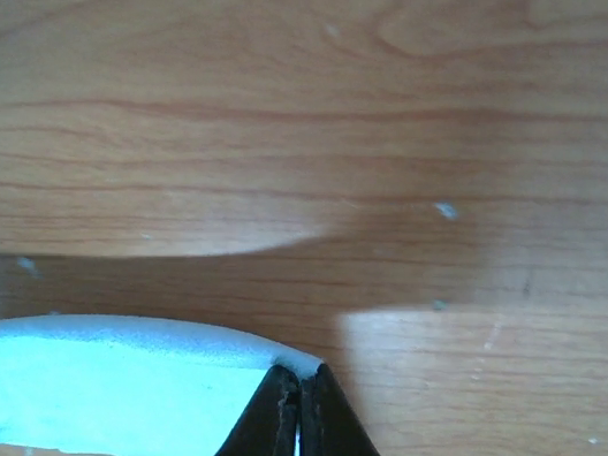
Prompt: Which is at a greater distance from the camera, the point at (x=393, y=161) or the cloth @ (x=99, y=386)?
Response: The cloth @ (x=99, y=386)

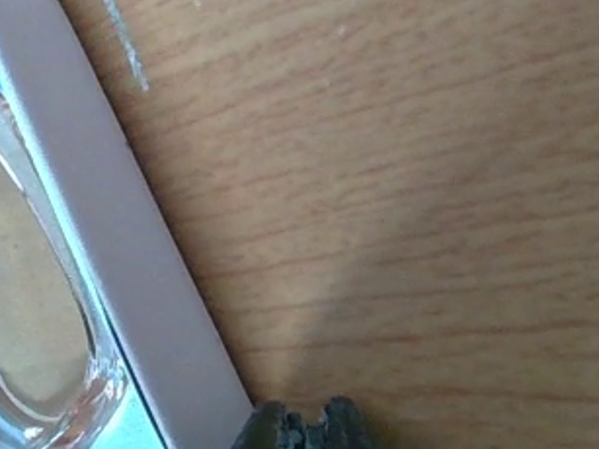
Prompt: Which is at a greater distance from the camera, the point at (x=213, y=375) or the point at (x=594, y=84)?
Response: The point at (x=213, y=375)

